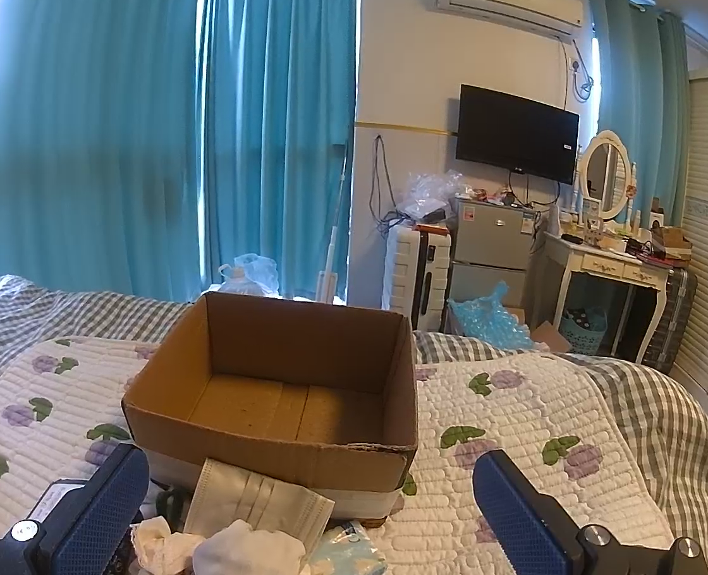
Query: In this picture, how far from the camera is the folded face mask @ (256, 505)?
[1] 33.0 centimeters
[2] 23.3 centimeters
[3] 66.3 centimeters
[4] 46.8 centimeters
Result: [2]
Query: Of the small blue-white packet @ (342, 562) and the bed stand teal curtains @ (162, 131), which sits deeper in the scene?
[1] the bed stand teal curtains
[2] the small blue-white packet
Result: [1]
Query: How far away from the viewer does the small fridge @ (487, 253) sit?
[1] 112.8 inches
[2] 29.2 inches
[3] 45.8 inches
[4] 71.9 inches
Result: [4]
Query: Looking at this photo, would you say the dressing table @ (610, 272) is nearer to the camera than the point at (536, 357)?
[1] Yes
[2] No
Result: [2]
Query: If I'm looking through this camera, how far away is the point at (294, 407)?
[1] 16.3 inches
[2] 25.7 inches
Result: [1]
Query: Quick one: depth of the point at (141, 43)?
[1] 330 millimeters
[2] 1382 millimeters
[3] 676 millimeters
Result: [2]
